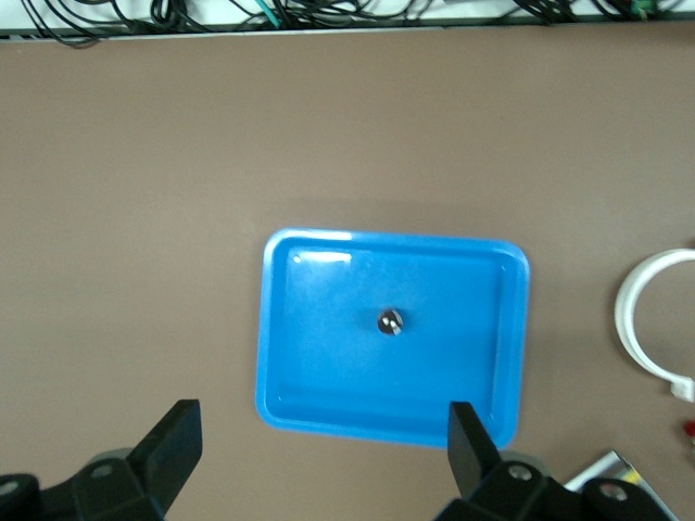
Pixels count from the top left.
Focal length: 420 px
how far to the blue tray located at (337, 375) from the fingertips
roughly 41.6 cm

